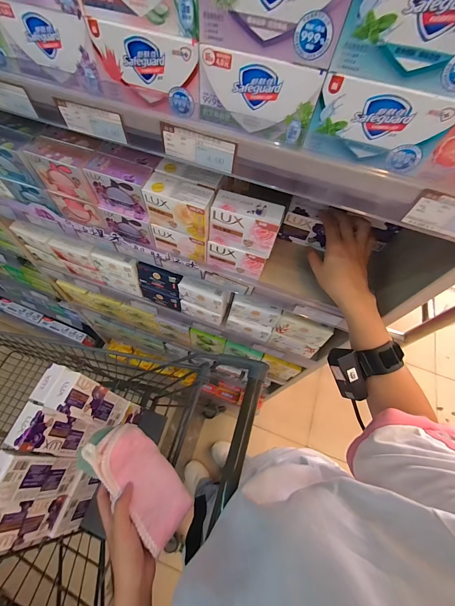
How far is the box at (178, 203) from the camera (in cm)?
38.0
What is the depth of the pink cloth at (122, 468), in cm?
38.3
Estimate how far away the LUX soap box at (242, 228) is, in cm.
36.6
